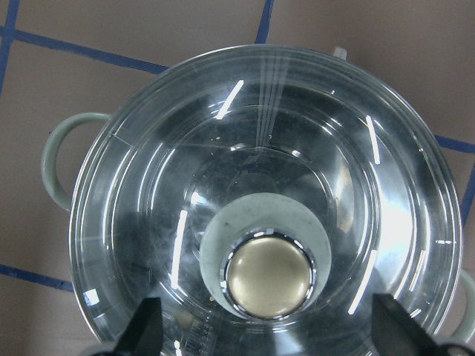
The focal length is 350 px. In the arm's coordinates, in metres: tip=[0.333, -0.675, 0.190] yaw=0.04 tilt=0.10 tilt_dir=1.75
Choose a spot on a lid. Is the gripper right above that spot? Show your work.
Lid: at (299, 214)
Where the gripper would land: (264, 302)
Error right in the picture ≈ 0.020 m
Error up in the picture ≈ 0.038 m
Picture right, in the arm's axes = (cos(yaw), sin(yaw)) = (cos(0.04), sin(0.04)) = (0.999, 0.040)
Picture up, in the arm's axes = (-sin(yaw), cos(yaw)) = (-0.040, 0.999)
Move = error right × picture right + error up × picture up = 0.020 × (0.999, 0.040) + 0.038 × (-0.040, 0.999) = (0.018, 0.039) m
Target = tip + move = (0.333, -0.675) + (0.018, 0.039) = (0.351, -0.636) m
Length of the move = √(0.018² + 0.039²) = 0.043 m
Lined up (within 0.02 m)? 0.043 ≥ 0.02, so no
